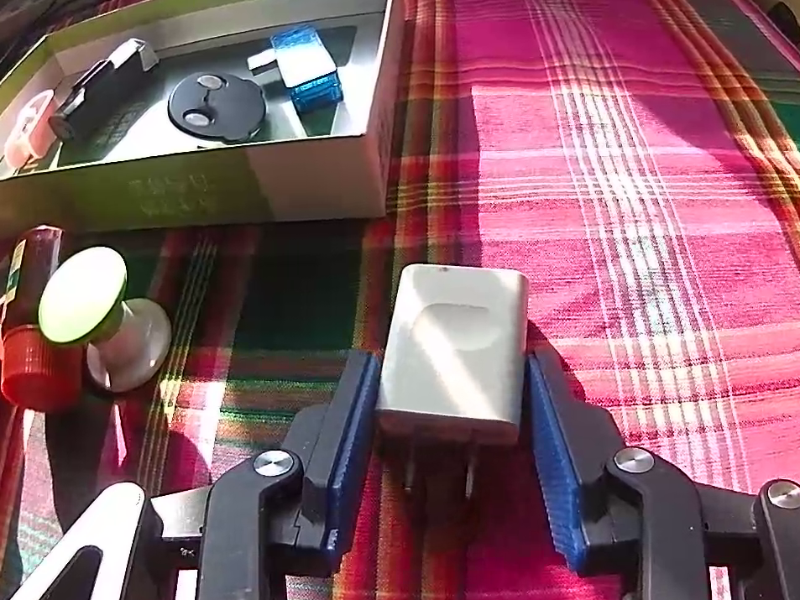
Q1. Would the lens need a longer focus distance for the white plug charger seen at (455, 347) than for the black round disc seen at (216, 104)?
A1. no

Q2. If a person looks straight into the lens, is the white plug charger seen at (455, 347) on their right side relative to the black round disc seen at (216, 104)?
A2. no

Q3. Would pushing the black round disc seen at (216, 104) to the right, as seen from the camera, move it toward the white plug charger seen at (455, 347)?
A3. yes

